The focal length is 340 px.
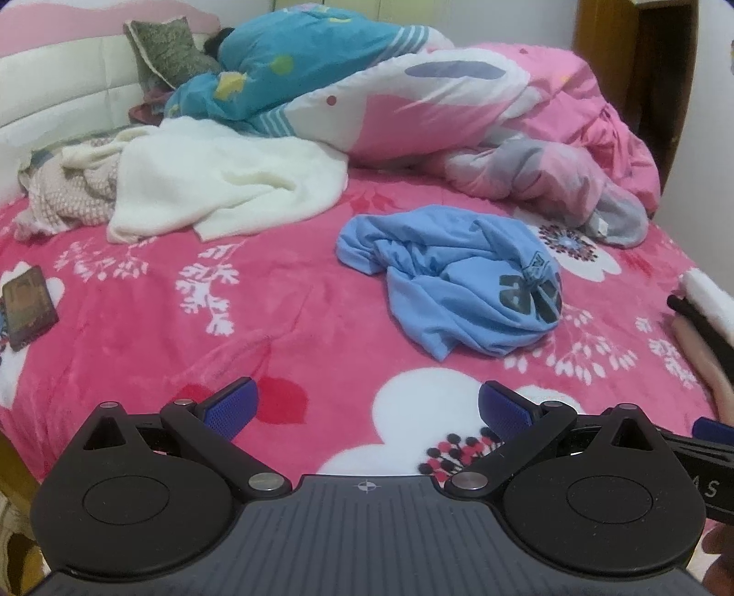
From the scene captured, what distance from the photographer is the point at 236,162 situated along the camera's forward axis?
1.746 feet

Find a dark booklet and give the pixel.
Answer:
[27, 307]

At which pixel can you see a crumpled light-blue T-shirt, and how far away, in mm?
(453, 284), 317 mm

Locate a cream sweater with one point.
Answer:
[215,183]

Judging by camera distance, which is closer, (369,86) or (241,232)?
(241,232)

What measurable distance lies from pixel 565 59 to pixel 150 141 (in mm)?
1101

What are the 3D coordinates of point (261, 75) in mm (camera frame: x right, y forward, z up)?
(-228, 590, 473)

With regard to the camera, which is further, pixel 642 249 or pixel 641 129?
pixel 641 129

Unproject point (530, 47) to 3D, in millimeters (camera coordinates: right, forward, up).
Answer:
(474, 724, 738)

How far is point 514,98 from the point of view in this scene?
602 mm

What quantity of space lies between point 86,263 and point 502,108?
2.580 ft

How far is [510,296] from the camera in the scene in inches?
12.34

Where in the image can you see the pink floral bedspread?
[285,330]

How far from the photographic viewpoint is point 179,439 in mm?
74

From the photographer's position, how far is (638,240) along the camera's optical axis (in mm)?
617

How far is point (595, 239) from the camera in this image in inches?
23.35

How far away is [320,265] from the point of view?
1.314ft

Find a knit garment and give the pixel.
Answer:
(63, 196)

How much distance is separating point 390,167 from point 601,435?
73.9 cm

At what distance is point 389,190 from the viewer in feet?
2.114

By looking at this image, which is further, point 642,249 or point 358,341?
point 642,249

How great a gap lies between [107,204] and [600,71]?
2.767 m
